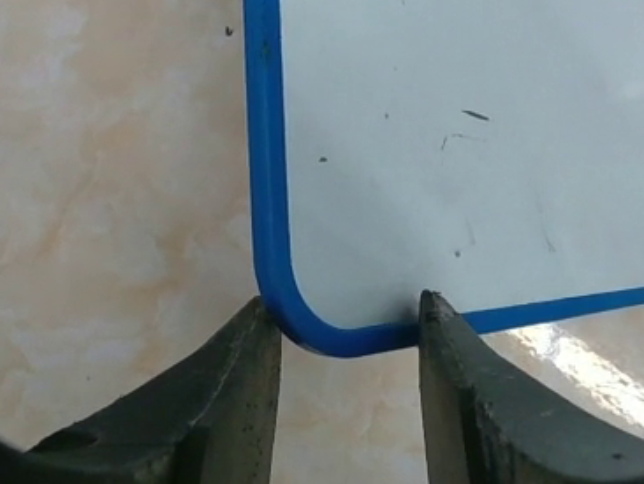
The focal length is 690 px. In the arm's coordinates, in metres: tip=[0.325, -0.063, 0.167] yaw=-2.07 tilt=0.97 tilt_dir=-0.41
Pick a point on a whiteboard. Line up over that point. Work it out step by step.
Whiteboard: pixel (472, 117)
Going straight down, the gripper lands at: (347, 313)
Offset right in the image ≈ 0.028 m
Offset up in the image ≈ 0.046 m
Image right, in the arm's axes = (cos(yaw), sin(yaw)) = (cos(-2.07), sin(-2.07)) = (-0.479, -0.878)
Image up, in the arm's axes = (-sin(yaw), cos(yaw)) = (0.878, -0.479)
Move = offset right * image right + offset up * image up = 0.028 * (-0.479, -0.878) + 0.046 * (0.878, -0.479) = (0.027, -0.047) m
New position = tip + move = (0.325, -0.063) + (0.027, -0.047) = (0.352, -0.110) m
Distance to move = sqrt(0.027^2 + (-0.047)^2) = 0.054 m
Lined up before moving (within 0.02 m)? 0.054 >= 0.02, so no
